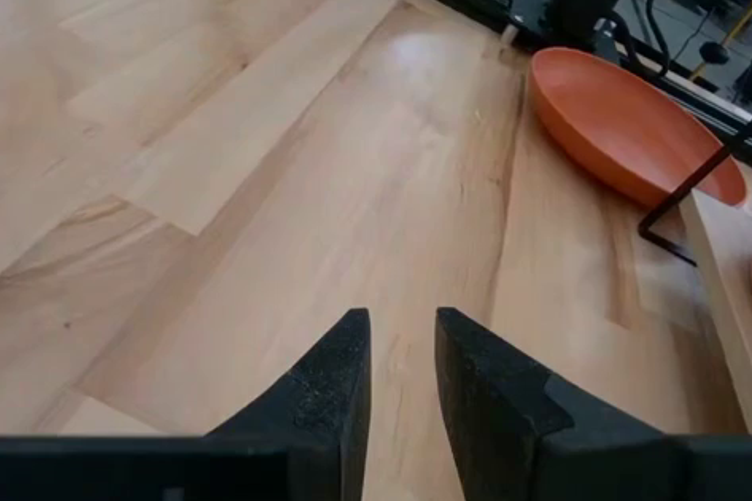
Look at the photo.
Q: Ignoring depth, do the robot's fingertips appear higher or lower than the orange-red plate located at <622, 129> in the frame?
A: Lower.
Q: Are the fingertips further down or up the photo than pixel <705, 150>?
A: Down.
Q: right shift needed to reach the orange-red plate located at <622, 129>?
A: Yes.
